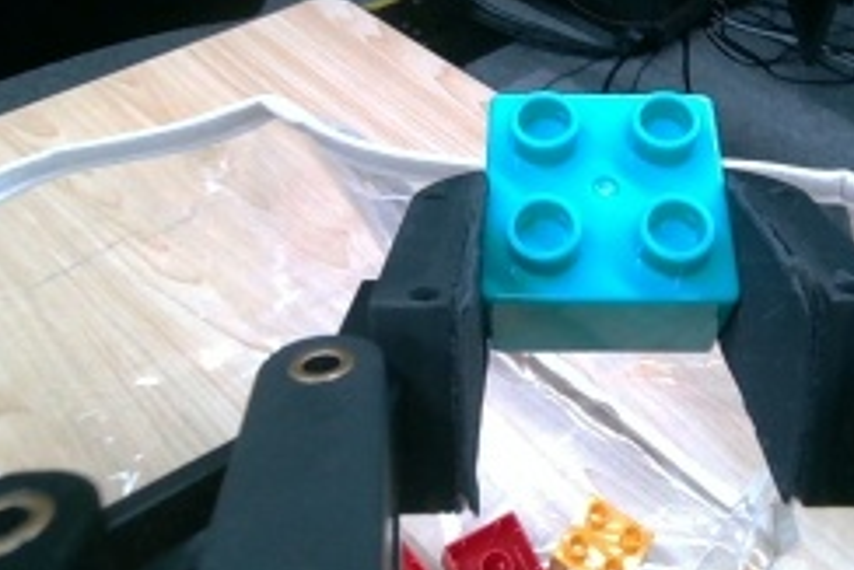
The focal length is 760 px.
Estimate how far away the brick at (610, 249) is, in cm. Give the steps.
Real span ~ 3.5 cm
Opposite edges: (610, 96), (610, 347)
Span in pixels = 347 - 96 = 251 px
Depth = focal length * real span / span in pixels = 760 * 3.5 / 251 = 10.6 cm
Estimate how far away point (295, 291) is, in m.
0.407
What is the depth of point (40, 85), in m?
1.380
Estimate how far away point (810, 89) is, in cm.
177.8
